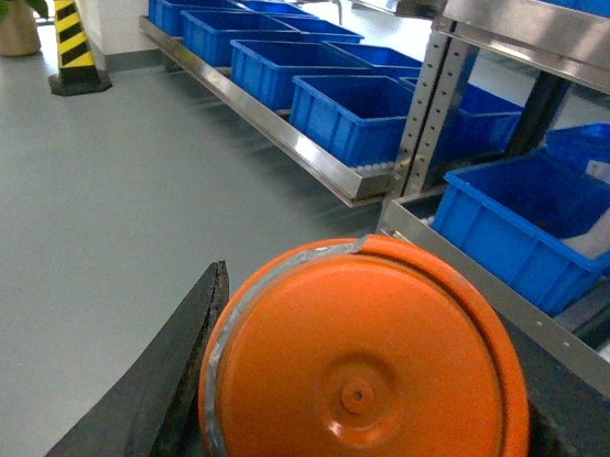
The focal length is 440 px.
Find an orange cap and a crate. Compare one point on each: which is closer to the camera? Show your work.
Orange cap: pixel (359, 347), depth: about 6.3 cm
Crate: pixel (505, 211), depth: about 94.6 cm
Depths: 6.3 < 94.6
Answer: orange cap
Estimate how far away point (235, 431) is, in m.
0.064
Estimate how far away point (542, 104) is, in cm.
154.3
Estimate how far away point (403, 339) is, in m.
0.063
